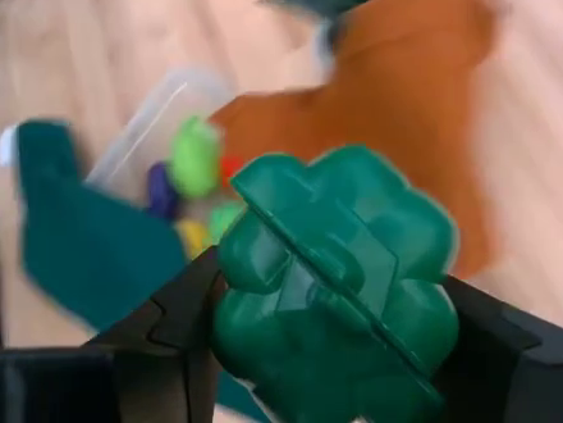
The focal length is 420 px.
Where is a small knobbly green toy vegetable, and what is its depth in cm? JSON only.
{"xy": [335, 327], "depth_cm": 6.5}
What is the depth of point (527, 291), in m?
0.315
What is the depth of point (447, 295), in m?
0.079
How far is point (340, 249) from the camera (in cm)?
6.6
